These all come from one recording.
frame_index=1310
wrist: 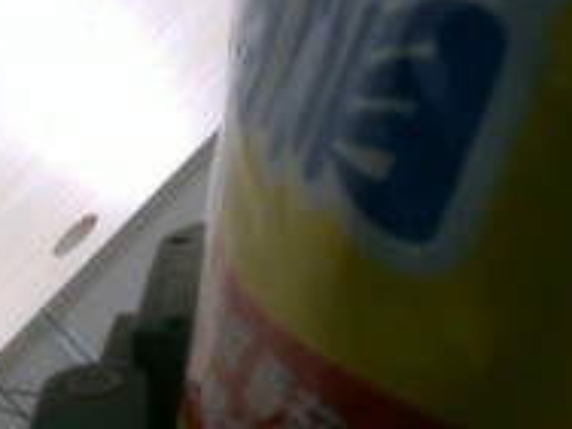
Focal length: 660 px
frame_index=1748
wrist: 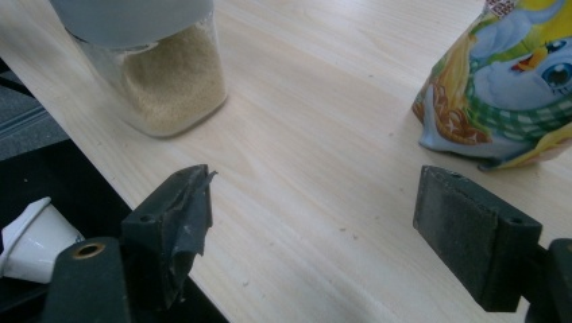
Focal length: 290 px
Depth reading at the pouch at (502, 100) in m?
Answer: 0.139 m
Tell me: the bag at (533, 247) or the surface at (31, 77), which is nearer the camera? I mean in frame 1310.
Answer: The bag at (533, 247)
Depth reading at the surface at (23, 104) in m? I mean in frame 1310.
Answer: 0.374 m
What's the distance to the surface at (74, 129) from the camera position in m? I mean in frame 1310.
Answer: 0.453 m
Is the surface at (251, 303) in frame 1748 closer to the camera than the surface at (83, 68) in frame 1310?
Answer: Yes
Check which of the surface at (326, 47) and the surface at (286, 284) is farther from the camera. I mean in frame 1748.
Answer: The surface at (326, 47)
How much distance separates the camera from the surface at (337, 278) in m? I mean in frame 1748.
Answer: 0.144 m
